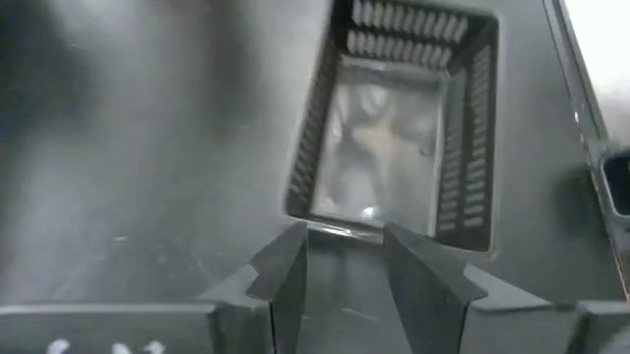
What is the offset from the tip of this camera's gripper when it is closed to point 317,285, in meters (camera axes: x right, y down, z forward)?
(-0.010, 0.046, 0.085)

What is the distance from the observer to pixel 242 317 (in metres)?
0.04

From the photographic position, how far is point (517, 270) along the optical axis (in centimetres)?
20.0

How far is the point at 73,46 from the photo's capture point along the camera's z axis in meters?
0.24

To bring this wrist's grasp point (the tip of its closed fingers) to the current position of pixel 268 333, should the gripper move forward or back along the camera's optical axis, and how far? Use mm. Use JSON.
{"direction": "back", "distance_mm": 54}

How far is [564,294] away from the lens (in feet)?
0.64

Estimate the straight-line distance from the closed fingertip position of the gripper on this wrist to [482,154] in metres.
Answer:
0.11

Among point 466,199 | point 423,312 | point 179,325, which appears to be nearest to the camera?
point 179,325

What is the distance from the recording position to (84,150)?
0.22m

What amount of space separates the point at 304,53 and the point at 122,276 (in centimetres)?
19.8

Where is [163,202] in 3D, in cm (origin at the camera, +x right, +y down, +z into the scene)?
(-10.1, 1.4, 20.8)

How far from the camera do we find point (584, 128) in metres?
0.23

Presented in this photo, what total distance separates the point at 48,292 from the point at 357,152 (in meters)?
0.21

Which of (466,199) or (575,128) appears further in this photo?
(575,128)

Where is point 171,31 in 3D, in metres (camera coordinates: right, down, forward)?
(-0.114, -0.116, 0.247)

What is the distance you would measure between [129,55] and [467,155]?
0.820 feet

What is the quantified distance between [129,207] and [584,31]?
1.225 feet

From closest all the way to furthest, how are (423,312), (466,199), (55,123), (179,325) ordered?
(179,325), (423,312), (466,199), (55,123)

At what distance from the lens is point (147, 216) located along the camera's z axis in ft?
0.67

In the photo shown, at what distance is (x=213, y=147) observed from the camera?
8.64 inches

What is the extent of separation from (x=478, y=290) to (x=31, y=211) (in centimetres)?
25.8

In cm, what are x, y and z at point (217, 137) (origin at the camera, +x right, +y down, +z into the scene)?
(-7.0, -3.0, 22.2)

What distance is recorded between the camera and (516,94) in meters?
0.24

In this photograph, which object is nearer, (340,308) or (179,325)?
(179,325)

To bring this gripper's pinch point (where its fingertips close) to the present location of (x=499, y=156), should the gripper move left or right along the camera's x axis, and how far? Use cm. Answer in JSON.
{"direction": "right", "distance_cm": 8.4}

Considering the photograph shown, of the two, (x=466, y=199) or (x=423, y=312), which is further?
(x=466, y=199)

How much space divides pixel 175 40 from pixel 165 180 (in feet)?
0.37
